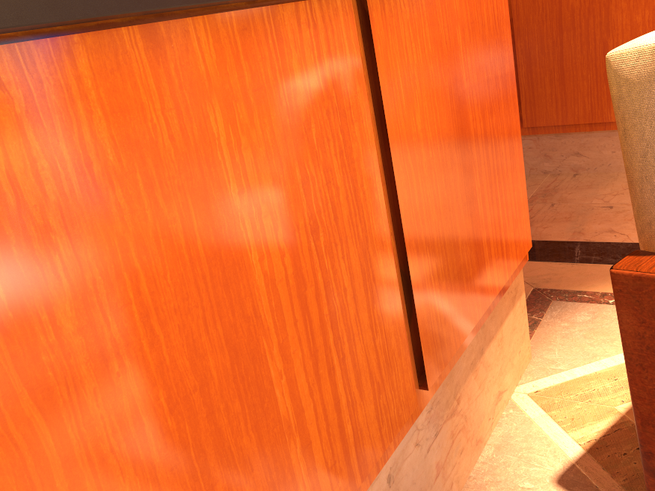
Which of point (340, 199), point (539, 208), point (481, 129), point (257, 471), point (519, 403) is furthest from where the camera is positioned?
point (539, 208)

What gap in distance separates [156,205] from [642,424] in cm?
104

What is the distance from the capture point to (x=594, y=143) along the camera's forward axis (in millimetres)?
3610

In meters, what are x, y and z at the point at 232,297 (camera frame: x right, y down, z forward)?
(-0.12, 0.06, 0.81)

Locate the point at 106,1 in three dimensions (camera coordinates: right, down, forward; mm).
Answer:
(-187, -207, 557)

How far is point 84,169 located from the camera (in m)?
0.63

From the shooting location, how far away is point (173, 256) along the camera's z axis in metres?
0.73

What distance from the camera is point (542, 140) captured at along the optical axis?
3755 mm

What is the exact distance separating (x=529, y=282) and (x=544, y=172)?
1.50 metres

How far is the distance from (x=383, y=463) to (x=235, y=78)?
0.74m

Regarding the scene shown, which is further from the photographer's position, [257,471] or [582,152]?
[582,152]

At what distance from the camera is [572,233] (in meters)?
2.90

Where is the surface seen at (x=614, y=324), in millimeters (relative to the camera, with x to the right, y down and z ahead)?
(919, 254, 2120)

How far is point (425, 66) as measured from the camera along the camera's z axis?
1.26m

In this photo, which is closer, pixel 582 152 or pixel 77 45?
pixel 77 45

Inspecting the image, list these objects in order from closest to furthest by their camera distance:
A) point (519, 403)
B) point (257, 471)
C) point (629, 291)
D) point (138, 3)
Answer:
point (138, 3)
point (257, 471)
point (629, 291)
point (519, 403)

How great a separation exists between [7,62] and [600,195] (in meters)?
3.19

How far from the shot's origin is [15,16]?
49cm

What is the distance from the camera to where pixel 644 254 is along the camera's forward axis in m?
1.22

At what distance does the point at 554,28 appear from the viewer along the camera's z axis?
11.3ft

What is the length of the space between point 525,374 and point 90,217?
1.60 m

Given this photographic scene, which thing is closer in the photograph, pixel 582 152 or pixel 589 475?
pixel 589 475

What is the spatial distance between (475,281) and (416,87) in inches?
19.9
